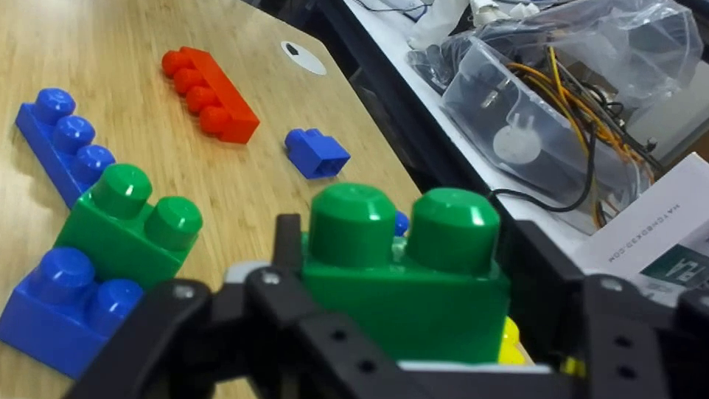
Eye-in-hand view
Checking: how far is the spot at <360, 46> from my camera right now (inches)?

48.5 in

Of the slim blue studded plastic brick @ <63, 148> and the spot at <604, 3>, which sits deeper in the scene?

the spot at <604, 3>

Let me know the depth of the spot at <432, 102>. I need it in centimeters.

106.5 cm

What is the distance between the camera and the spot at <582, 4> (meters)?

0.989 m

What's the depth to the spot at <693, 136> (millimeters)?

3223 mm

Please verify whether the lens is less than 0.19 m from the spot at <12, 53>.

no

